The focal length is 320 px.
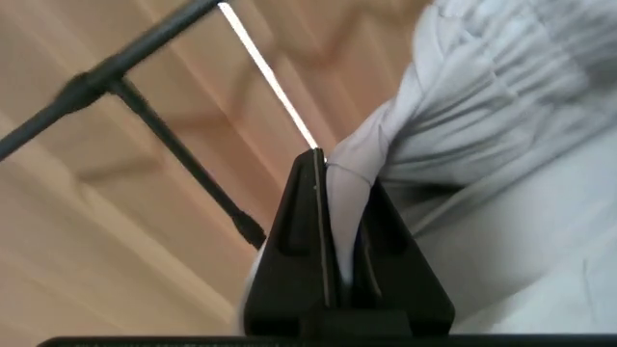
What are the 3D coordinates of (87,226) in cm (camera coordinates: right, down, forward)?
(-42.7, 10.3, 61.0)

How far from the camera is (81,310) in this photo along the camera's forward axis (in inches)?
28.69

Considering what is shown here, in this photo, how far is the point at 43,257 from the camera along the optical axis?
0.634 metres

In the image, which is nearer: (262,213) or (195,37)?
(195,37)

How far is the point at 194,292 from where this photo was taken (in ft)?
2.536

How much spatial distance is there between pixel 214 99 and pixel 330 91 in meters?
0.203

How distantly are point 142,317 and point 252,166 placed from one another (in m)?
0.513

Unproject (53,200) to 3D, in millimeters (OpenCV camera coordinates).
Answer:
(-461, 50, 569)

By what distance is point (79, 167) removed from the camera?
1.798 feet

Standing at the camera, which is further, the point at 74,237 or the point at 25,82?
the point at 74,237

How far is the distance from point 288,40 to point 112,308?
0.740 m

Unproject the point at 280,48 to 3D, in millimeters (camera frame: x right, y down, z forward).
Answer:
(-40, -203, 507)

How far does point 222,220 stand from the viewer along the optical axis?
68.8 centimetres

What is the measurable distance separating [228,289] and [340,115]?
526 mm

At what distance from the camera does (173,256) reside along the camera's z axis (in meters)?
0.702

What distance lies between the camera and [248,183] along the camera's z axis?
644 mm

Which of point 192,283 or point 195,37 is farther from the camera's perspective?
point 192,283

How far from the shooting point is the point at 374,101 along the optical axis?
1.936 feet

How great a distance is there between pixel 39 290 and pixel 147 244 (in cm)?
26.5

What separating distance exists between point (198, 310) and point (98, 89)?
0.646 metres

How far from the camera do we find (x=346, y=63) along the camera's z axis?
0.538 m
